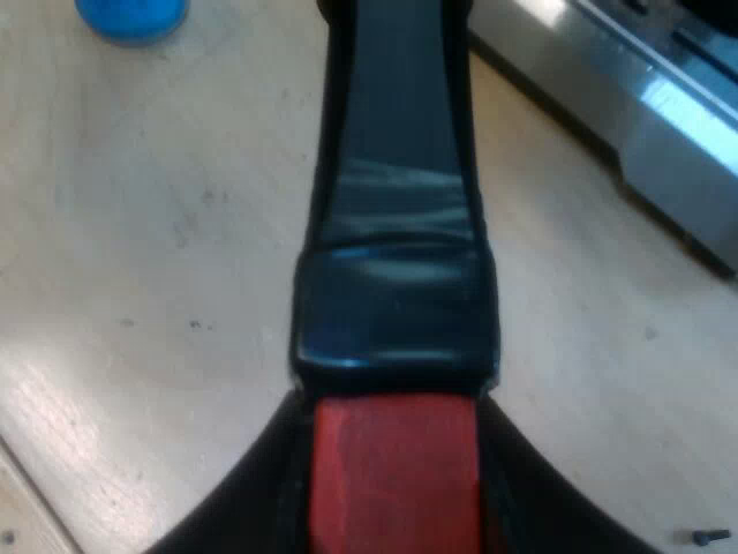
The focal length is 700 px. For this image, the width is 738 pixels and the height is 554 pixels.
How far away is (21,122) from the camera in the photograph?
0.33 m

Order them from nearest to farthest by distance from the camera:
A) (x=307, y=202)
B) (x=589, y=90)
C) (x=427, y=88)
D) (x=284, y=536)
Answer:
(x=284, y=536) → (x=427, y=88) → (x=589, y=90) → (x=307, y=202)

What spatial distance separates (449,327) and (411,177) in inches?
0.90

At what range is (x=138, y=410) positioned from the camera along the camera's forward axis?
0.29 meters

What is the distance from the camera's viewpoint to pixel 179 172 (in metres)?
0.32

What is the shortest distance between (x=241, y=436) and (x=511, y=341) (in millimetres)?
119

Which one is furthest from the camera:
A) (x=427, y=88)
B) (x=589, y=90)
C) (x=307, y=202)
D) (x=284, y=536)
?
(x=307, y=202)

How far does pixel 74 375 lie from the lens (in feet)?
0.96

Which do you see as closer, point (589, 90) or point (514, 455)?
point (514, 455)

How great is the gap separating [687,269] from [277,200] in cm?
18.4

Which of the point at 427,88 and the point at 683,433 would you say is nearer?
the point at 427,88

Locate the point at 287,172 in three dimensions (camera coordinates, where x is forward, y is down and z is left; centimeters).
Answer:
(32.5, -5.4, 4.2)

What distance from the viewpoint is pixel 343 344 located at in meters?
0.09

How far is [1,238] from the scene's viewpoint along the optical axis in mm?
312

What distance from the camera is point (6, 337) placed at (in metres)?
0.30

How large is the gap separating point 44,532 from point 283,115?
20.4 centimetres

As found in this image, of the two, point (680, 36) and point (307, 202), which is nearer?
point (680, 36)

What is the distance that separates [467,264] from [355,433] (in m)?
0.03

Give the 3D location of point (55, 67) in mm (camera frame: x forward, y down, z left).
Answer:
(341, -107, 155)

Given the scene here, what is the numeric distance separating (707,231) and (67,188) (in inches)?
10.73

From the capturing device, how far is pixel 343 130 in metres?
0.10

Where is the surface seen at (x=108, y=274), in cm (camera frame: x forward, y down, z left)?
(30.7, -0.7, 11.7)

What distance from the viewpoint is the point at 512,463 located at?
3.33 inches
